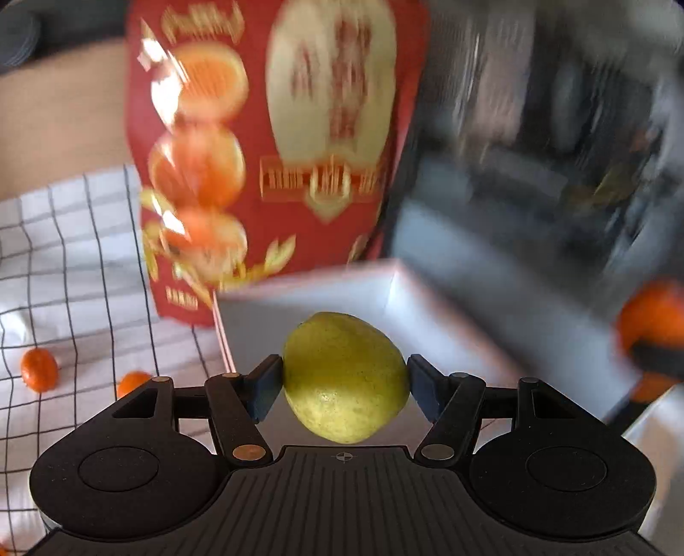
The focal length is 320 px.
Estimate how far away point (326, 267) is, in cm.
31.8
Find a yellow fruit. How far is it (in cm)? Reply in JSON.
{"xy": [345, 377], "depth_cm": 11.8}
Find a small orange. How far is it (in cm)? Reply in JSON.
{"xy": [131, 377], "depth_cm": 20.6}
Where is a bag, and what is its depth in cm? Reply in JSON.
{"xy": [269, 114], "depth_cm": 22.5}
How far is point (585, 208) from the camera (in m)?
0.227
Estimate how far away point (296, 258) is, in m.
0.298
